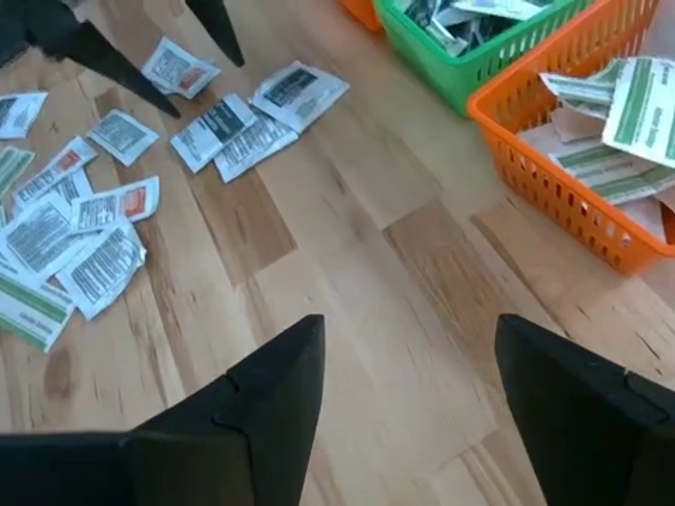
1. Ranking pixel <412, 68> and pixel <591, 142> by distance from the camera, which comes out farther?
pixel <412, 68>
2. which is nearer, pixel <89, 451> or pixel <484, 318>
pixel <89, 451>
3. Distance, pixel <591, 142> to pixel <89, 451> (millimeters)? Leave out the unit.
228
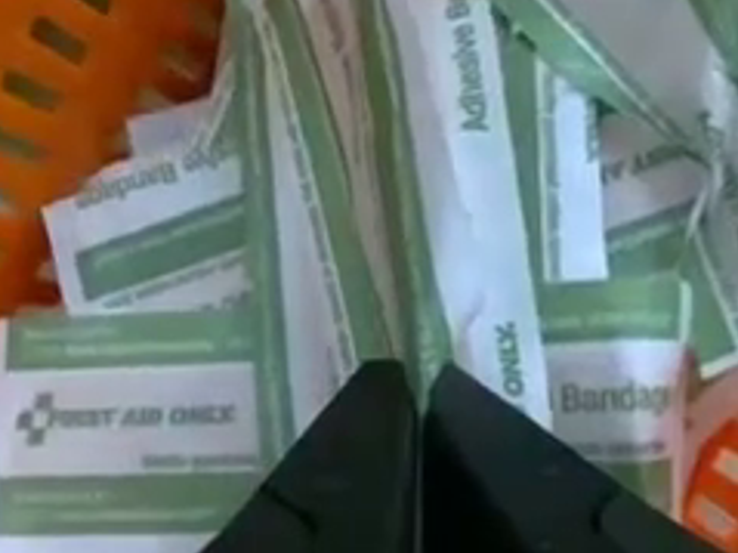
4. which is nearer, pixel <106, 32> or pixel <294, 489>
pixel <294, 489>
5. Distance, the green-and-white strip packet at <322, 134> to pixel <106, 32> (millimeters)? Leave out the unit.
31
